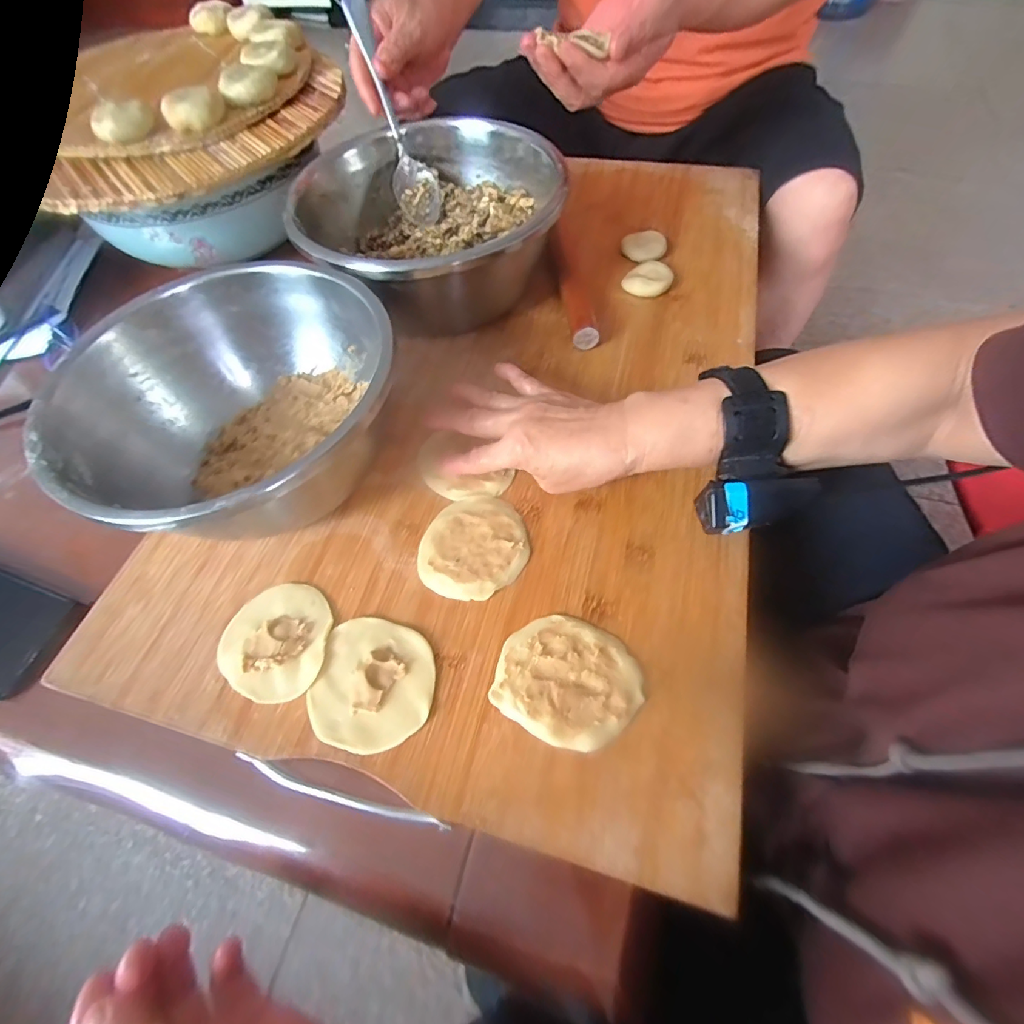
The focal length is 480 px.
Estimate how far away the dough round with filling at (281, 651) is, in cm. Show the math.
Edge pixels: (277, 585), (277, 704)
Actual span ≈ 8.0 cm
Span in the image = 704 - 585 = 119 px
Depth = focal length × actual span / span in the image = 480 × 8.0 / 119 = 32.3 cm
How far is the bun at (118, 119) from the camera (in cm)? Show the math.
Edge pixels: (89, 121), (155, 121)
Actual span ≈ 6.1 cm
Span in the image = 155 - 89 = 66 px
Depth = focal length × actual span / span in the image = 480 × 6.1 / 66 = 44.4 cm
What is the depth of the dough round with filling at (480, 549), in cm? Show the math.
Edge pixels: (417, 549), (531, 549)
Actual span ≈ 8.3 cm
Span in the image = 531 - 417 = 114 px
Depth = focal length × actual span / span in the image = 480 × 8.3 / 114 = 34.9 cm
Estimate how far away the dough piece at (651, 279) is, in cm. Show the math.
Edge pixels: (621, 280), (674, 280)
Actual span ≈ 5.3 cm
Span in the image = 674 - 621 = 53 px
Depth = focal length × actual span / span in the image = 480 × 5.3 / 53 = 48.0 cm
